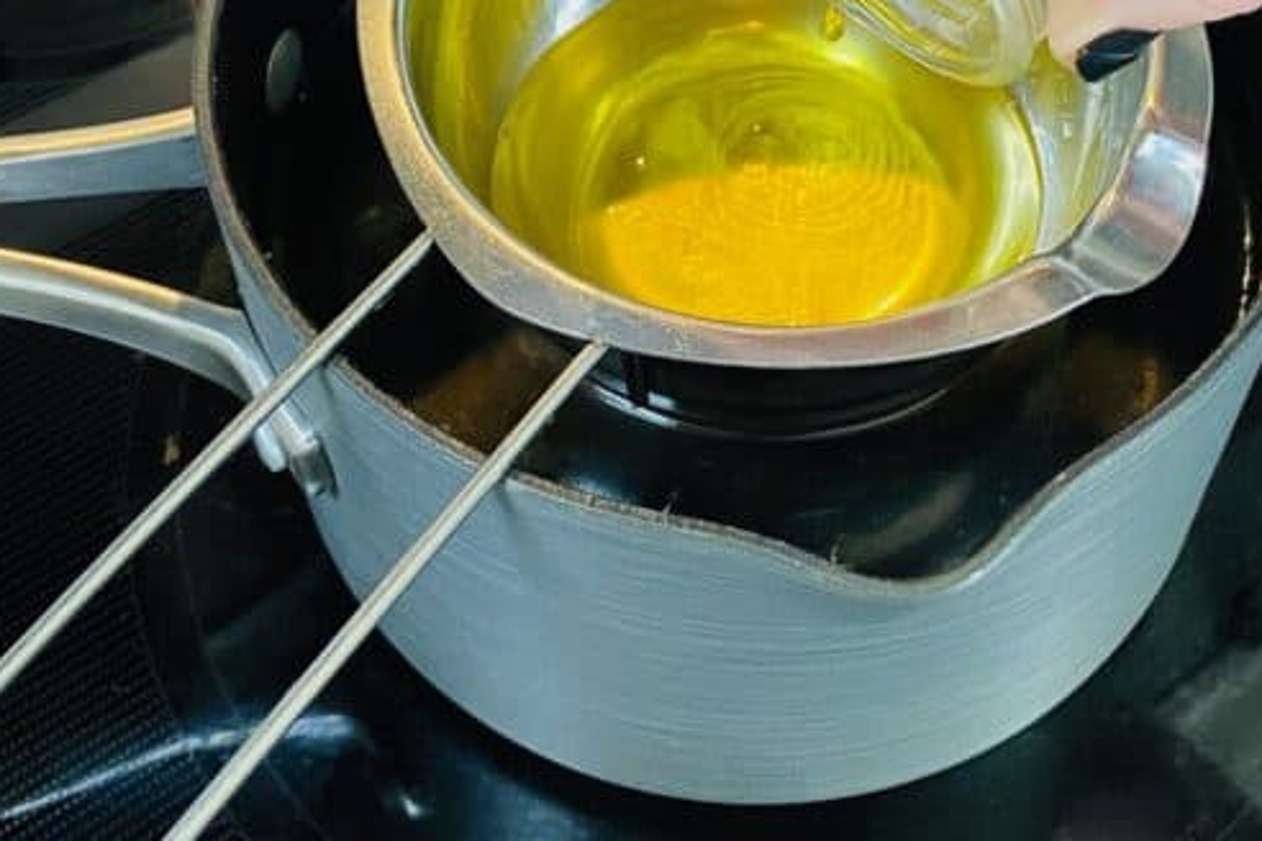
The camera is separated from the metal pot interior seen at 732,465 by 398 mm.
